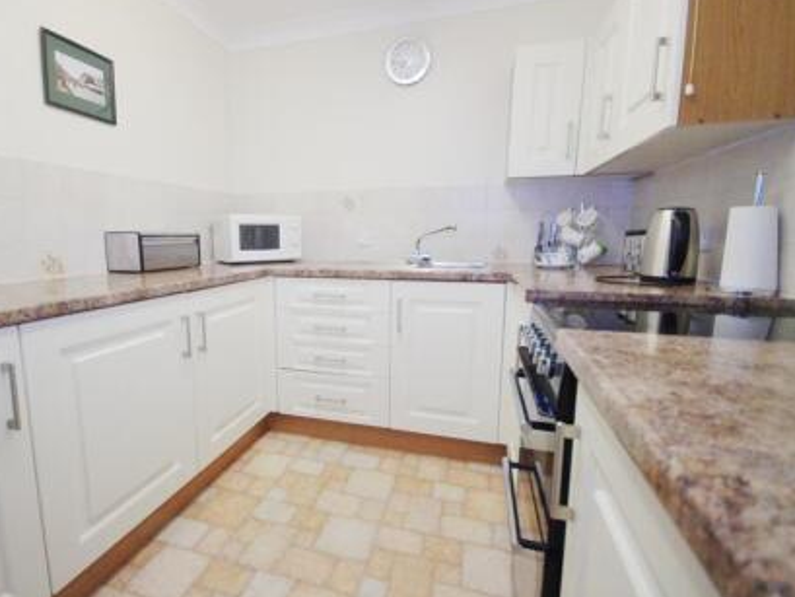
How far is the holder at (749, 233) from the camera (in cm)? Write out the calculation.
Endpoints: (759, 171), (752, 293)
Physical span ≈ 33.9 cm
Apparent span = √((759 - 752)² + (293 - 171)²) = 122 px
Focal length ≈ 390 px
Depth = focal length × physical span / apparent span = 390 × 33.9 / 122 = 108.4 cm
